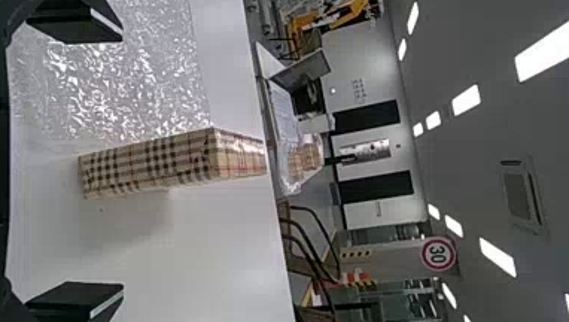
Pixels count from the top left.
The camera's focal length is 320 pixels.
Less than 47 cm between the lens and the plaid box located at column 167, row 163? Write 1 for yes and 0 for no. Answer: 1
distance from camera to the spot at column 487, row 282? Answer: 5.546 m
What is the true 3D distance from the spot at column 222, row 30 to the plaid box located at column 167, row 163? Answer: 0.440 m
